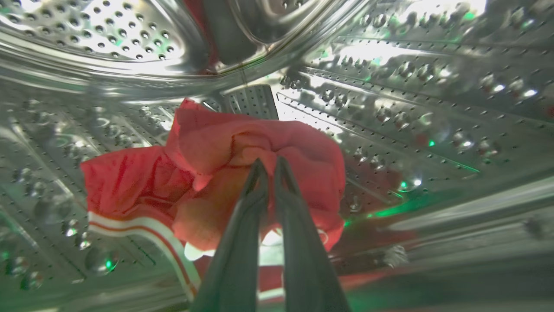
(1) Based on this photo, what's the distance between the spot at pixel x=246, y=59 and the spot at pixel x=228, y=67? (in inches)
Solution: 1.2in
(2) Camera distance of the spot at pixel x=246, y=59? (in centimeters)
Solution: 32.1cm
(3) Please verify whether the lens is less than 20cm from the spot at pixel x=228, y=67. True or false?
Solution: false
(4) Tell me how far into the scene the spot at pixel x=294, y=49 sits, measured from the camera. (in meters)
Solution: 0.308m
